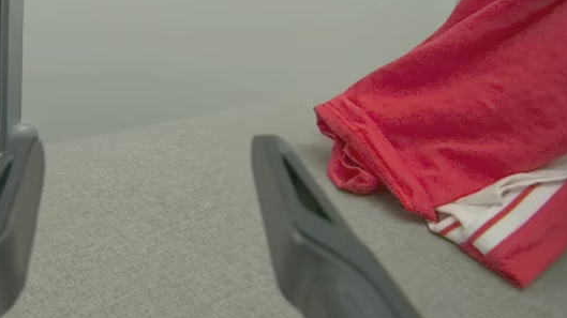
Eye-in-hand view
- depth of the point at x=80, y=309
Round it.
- 23cm.
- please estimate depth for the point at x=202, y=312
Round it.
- 25cm.
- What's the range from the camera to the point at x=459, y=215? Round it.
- 36cm.
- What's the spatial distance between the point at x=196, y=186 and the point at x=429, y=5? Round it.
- 90cm.
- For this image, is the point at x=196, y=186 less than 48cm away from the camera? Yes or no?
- Yes.
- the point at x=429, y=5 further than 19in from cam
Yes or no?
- Yes.
